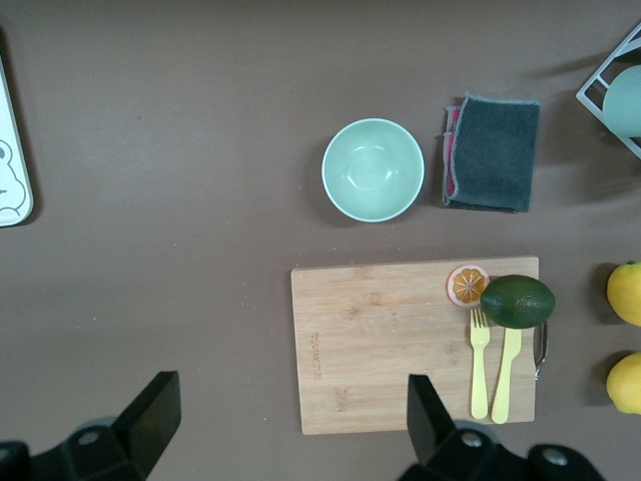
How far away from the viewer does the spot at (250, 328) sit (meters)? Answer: 0.535 meters.
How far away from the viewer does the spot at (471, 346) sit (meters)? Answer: 0.524 meters.
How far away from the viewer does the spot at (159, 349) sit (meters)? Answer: 0.540 meters.
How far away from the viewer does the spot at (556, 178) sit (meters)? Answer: 0.507 meters.
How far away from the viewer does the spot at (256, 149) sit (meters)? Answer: 0.501 meters.
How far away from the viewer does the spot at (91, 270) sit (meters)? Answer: 0.524 meters.
